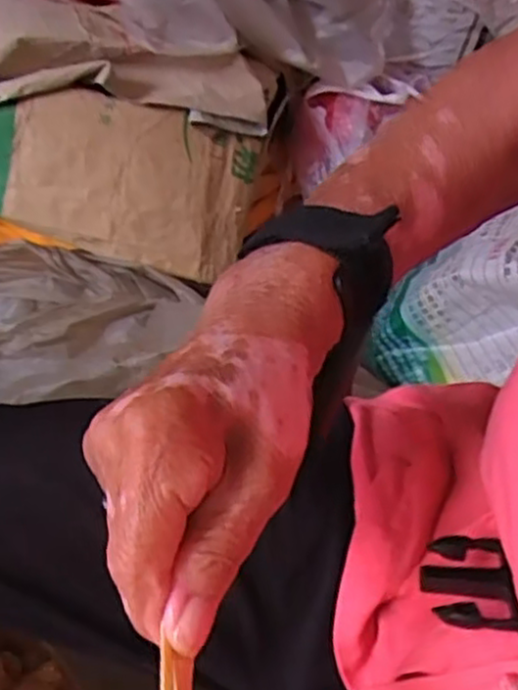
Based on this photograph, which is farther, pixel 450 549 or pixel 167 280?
pixel 167 280

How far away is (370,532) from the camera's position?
348 millimetres

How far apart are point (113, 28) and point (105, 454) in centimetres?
84.5

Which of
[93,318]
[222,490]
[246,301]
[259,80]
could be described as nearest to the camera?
[222,490]

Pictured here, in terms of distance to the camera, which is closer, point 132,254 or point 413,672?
point 413,672

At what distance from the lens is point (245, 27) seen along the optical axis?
0.913m

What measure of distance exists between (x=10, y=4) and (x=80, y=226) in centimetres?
30.4

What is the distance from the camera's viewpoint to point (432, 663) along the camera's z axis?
271 millimetres

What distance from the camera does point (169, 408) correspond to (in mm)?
212

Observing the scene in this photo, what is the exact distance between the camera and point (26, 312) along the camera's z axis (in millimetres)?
935

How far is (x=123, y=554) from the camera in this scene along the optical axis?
0.210 meters

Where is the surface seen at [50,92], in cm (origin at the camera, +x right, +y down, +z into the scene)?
(-25.5, -30.9, 86.7)

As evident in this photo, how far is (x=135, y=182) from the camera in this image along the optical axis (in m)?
0.897

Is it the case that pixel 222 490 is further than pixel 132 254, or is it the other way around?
pixel 132 254

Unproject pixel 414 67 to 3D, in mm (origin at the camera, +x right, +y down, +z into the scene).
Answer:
(217, -392, 1046)

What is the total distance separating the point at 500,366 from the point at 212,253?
36.9 centimetres

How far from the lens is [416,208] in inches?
12.20

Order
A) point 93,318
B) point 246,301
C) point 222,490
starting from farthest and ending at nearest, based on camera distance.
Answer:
point 93,318
point 246,301
point 222,490

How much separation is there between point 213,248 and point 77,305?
0.615ft

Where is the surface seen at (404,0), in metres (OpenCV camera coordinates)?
(0.200, -0.479, 1.028)

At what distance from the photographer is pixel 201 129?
905 millimetres

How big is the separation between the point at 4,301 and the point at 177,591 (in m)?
0.813

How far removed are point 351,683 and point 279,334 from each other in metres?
0.170
